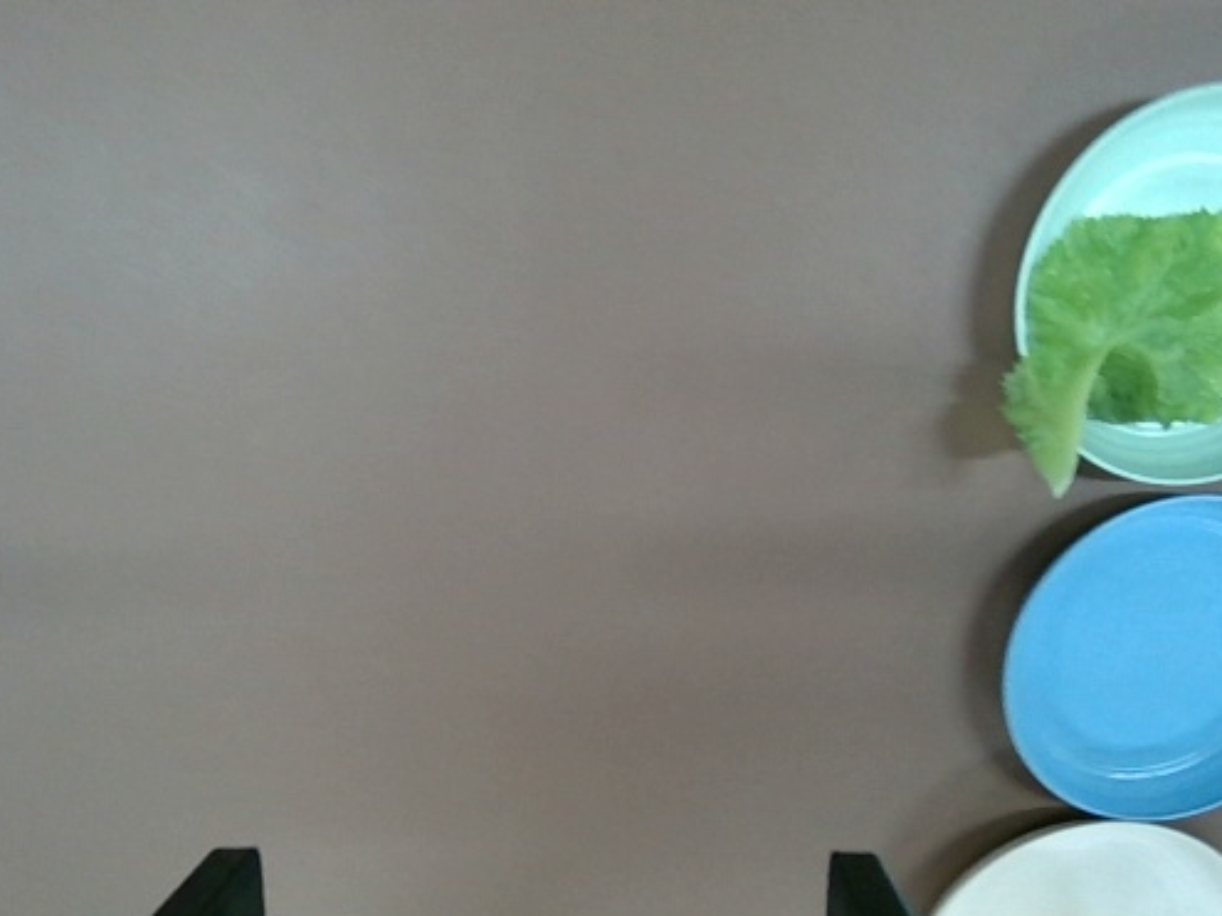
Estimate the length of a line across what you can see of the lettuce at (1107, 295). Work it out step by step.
Physical size: about 11.7 cm
Endpoints: (1073, 224), (1170, 424)
Size in the image = sqrt((1170 - 1073)^2 + (424 - 224)^2) = 222 px
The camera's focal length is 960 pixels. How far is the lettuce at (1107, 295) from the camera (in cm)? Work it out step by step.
Distance = focal length * physical size / size in the image = 960 * 11.7 / 222 = 50.6 cm
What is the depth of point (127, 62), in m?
0.456
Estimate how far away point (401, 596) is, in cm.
53.2
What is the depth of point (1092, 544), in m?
0.530
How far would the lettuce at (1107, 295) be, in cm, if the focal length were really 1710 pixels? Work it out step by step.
Distance = focal length * physical size / size in the image = 1710 * 11.7 / 222 = 90.1 cm
